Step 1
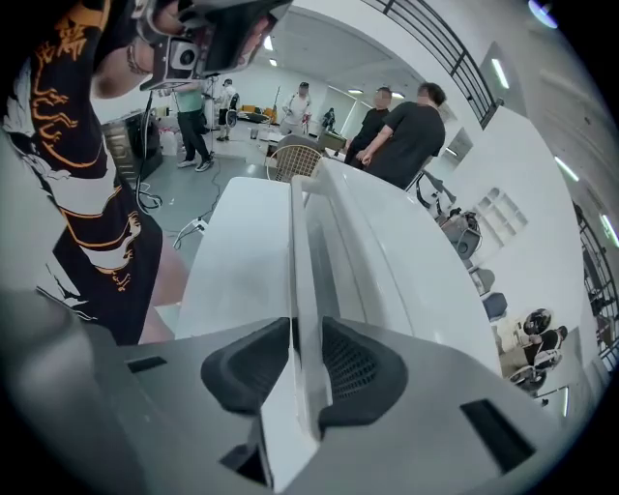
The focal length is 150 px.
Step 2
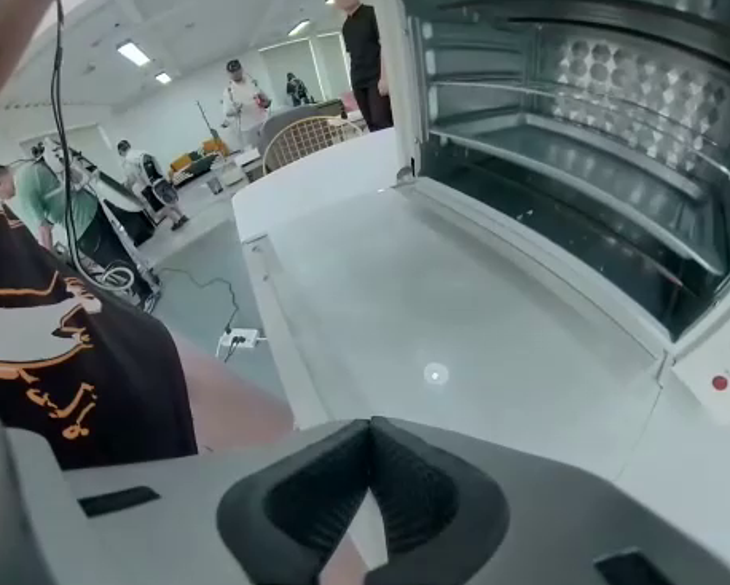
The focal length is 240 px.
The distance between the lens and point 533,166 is 193 mm.
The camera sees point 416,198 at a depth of 308 mm.
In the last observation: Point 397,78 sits 217 mm from the camera.
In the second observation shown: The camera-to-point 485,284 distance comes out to 198 mm.
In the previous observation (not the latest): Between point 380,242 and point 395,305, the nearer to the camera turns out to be point 395,305.
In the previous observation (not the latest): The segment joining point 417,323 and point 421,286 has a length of 37 mm.
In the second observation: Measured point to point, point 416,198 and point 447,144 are 81 mm apart.
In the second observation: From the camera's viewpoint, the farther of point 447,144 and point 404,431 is point 447,144.
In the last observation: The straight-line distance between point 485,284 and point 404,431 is 156 mm.
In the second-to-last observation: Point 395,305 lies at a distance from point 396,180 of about 1029 mm.
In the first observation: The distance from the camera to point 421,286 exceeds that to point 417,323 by 24 mm.
